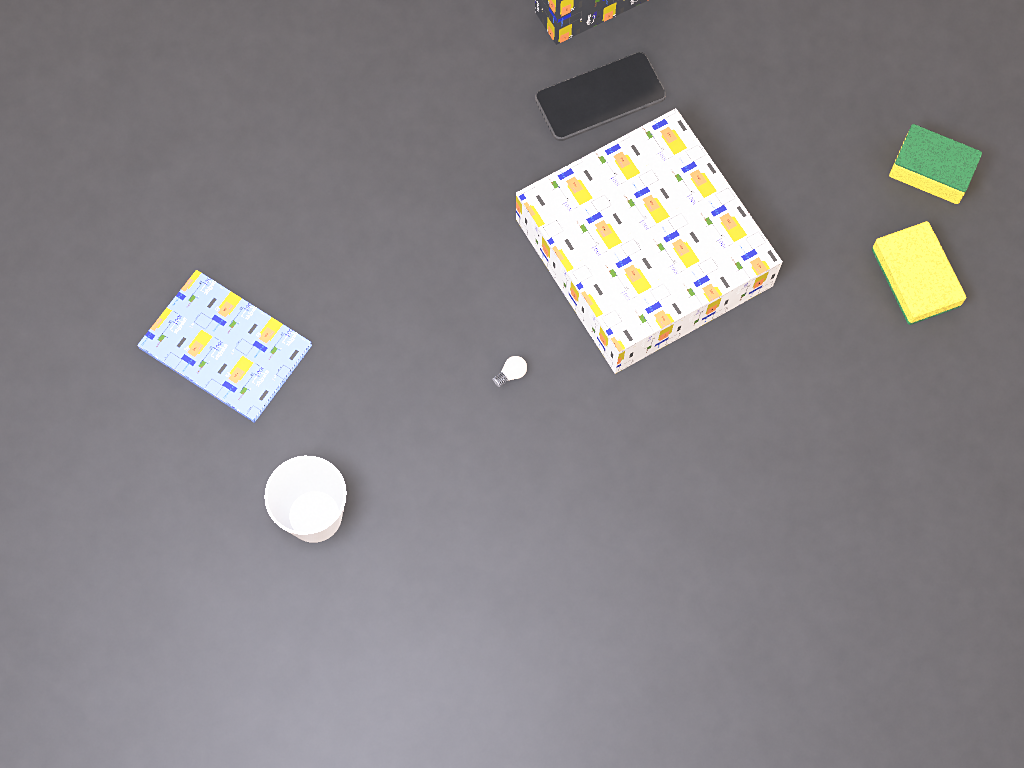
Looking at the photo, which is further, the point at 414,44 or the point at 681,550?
the point at 414,44

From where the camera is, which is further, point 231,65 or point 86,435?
point 231,65

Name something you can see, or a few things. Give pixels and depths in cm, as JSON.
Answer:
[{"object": "book", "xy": [225, 345], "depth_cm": 198.4}, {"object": "sponge", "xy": [918, 273], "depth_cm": 199.8}]

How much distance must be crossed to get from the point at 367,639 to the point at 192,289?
48.1 centimetres

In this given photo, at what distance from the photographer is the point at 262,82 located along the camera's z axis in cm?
211.5

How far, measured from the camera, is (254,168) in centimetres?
207.5

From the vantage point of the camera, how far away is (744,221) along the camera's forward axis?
1968 mm

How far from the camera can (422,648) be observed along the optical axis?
6.152 feet

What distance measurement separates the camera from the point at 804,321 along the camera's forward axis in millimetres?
2008

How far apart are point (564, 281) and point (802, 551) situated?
1.393ft

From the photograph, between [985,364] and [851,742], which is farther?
[985,364]

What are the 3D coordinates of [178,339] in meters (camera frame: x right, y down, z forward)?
(-0.401, -0.054, 1.987)

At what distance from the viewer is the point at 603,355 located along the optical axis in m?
1.991

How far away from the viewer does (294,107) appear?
6.901ft

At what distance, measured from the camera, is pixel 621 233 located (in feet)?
6.439

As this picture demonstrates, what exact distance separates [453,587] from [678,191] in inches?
21.35

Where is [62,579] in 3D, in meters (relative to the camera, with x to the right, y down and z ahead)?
(-0.517, 0.225, 1.900)

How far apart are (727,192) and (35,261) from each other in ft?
2.789
